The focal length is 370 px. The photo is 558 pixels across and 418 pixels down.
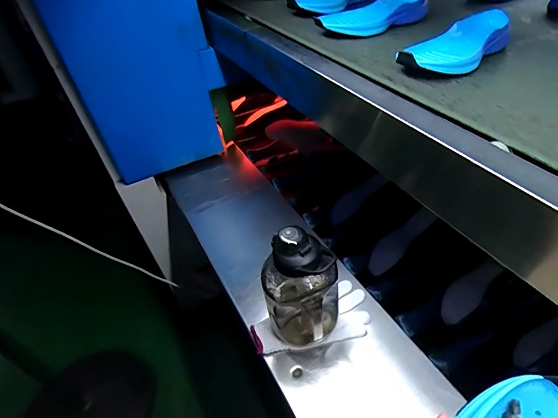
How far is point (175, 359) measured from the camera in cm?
146.7

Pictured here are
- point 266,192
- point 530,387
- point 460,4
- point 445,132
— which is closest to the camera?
point 530,387

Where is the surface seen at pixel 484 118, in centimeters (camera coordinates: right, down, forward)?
(24.2, -10.7, 40.3)

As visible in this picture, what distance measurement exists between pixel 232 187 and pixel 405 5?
2.061 ft

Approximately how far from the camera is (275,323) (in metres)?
0.71

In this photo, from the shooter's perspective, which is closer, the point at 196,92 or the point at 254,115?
the point at 196,92

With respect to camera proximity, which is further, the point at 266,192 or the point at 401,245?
the point at 266,192

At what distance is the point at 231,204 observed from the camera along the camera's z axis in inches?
40.43

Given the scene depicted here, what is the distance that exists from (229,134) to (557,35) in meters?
0.92

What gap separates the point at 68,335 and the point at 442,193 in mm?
1341

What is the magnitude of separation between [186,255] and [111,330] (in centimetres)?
38.8

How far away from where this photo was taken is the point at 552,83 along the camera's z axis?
1.487 ft

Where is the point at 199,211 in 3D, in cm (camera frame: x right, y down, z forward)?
(-19.9, 0.6, 99.2)

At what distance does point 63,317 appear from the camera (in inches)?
53.82

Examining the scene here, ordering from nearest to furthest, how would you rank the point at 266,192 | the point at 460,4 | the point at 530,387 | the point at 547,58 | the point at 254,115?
1. the point at 530,387
2. the point at 547,58
3. the point at 460,4
4. the point at 266,192
5. the point at 254,115

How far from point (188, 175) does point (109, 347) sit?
30.04 inches

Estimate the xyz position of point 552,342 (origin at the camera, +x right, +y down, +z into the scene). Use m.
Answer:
(0.481, 0.235, 0.590)

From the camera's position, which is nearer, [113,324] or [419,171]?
[419,171]

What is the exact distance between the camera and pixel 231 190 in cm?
105.7

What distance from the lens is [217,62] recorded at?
1.04 meters

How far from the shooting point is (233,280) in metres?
0.82

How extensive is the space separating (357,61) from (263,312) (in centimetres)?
49.2

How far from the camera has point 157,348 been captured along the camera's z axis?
146.1 cm
